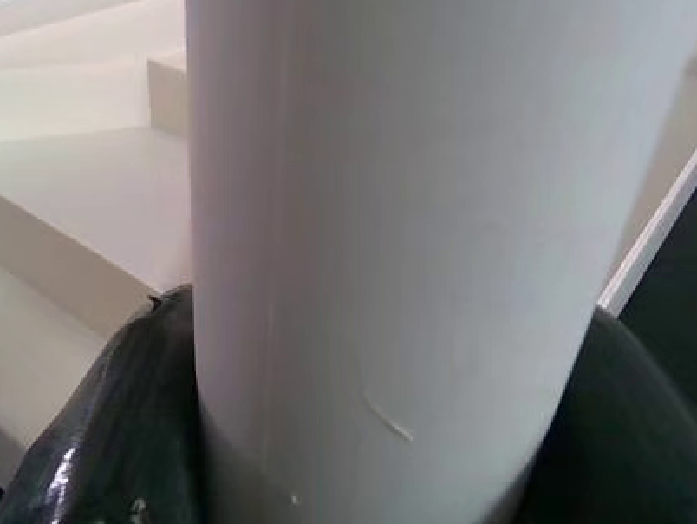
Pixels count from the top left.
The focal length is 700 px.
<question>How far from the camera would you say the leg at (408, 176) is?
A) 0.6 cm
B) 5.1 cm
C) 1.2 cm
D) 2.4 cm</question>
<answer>B</answer>
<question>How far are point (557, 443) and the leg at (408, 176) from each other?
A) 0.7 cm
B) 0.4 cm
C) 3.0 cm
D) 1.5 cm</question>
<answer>C</answer>
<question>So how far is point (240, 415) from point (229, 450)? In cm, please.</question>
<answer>0.4 cm</answer>
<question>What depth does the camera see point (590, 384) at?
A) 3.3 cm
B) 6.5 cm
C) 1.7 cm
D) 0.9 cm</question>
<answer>B</answer>
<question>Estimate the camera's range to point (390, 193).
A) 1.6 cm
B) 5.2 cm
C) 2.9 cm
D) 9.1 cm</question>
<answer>B</answer>
